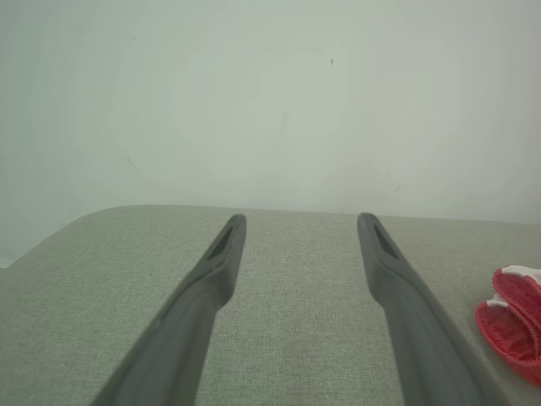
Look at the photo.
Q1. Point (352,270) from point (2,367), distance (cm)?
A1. 31.6cm

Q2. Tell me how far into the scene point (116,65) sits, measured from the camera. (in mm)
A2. 539mm

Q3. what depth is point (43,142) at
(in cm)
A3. 60.3cm

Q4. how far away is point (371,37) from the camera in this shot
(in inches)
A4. 19.2in

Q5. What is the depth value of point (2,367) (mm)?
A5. 210mm

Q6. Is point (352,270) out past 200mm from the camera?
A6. yes

